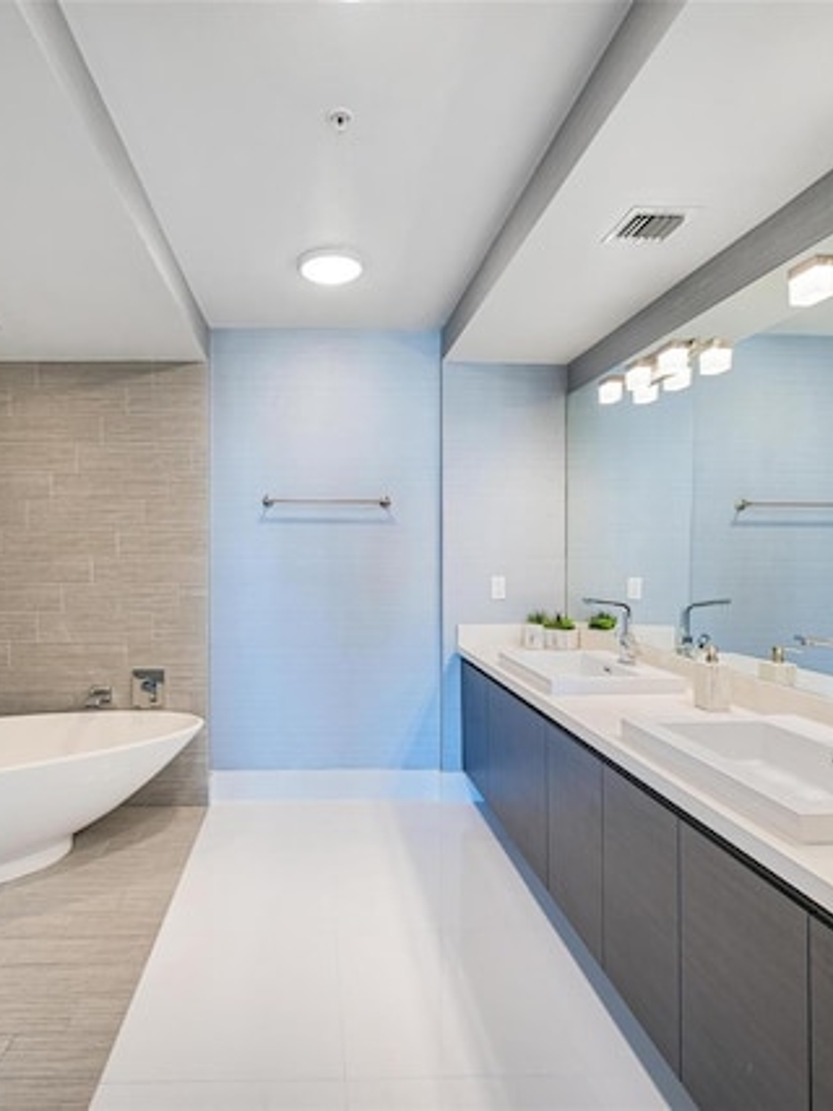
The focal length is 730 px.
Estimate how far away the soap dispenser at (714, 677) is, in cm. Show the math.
Endpoints: (711, 642), (711, 712)
Actual size ≈ 22.7 cm
Size in pixels = 712 - 642 = 70 px
Distance = focal length * actual size / size in pixels = 730 * 22.7 / 70 = 236.7 cm
